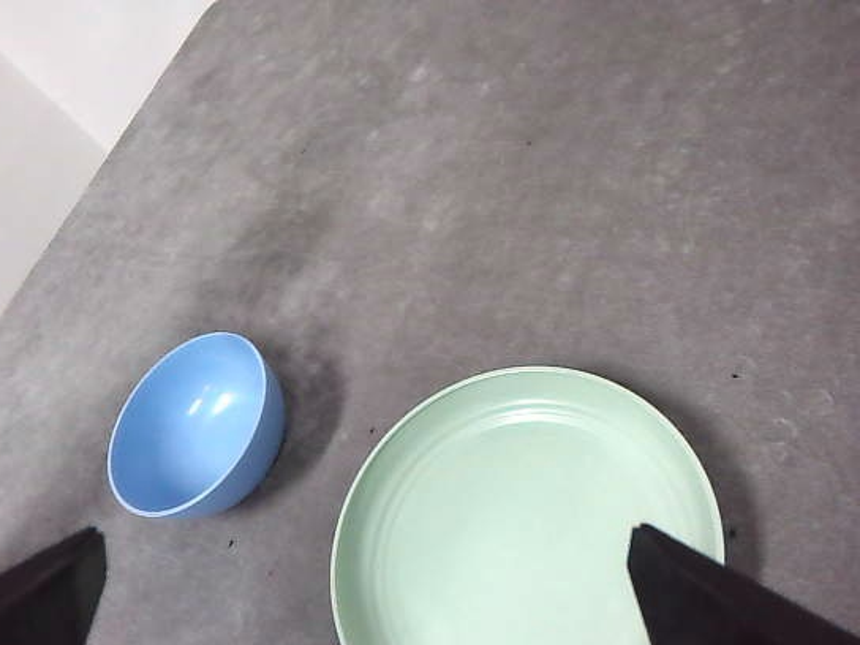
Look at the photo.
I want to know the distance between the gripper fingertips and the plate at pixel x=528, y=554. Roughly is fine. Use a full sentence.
Measured at the fingertips, my distance to the plate at pixel x=528, y=554 is 10in.
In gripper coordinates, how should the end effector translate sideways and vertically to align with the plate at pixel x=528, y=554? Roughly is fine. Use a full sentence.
It's 3in to the right and 6in down in the gripper's frame.
